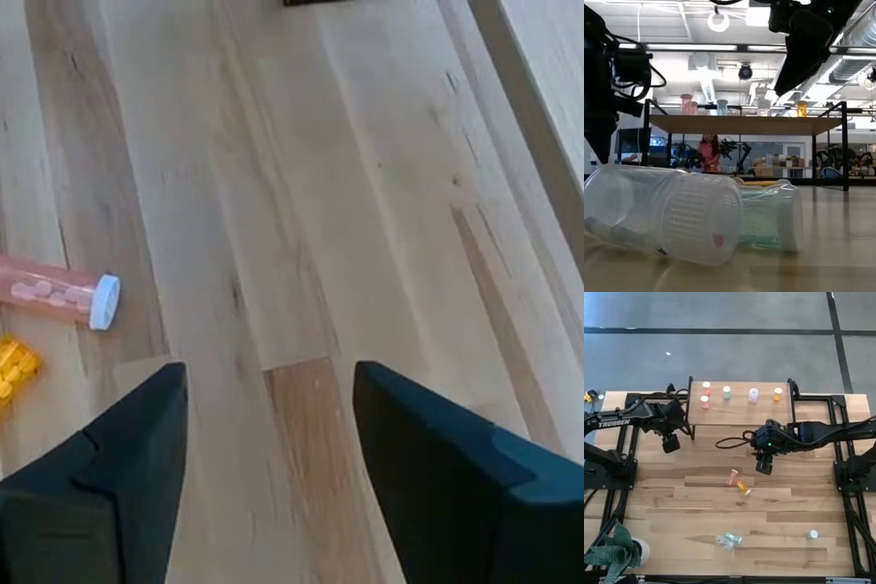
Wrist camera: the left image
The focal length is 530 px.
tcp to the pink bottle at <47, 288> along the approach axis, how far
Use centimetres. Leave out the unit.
14.7
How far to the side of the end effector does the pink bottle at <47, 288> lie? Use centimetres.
10.1 left
